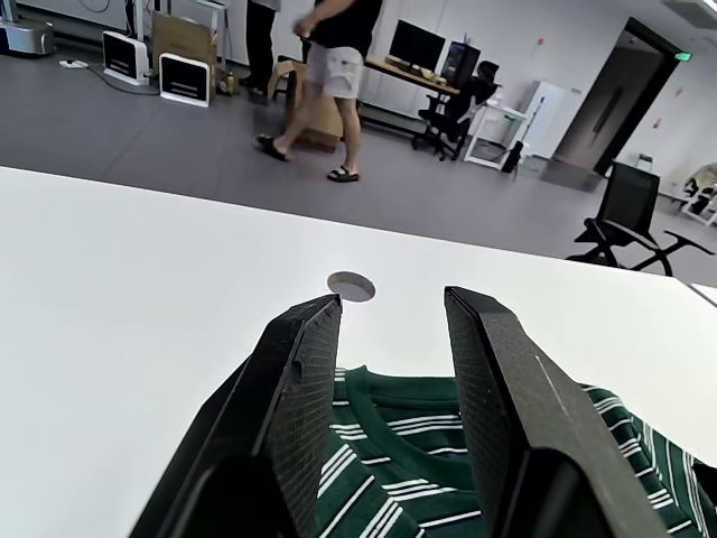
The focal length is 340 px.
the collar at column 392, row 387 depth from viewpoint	0.289 metres
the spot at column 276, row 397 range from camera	0.058 metres
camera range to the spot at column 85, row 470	0.190 metres
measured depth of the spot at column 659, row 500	0.264 metres
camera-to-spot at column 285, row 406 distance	0.059 metres
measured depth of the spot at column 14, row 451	0.186 metres
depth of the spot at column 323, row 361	0.081 metres
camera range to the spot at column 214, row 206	0.427 metres
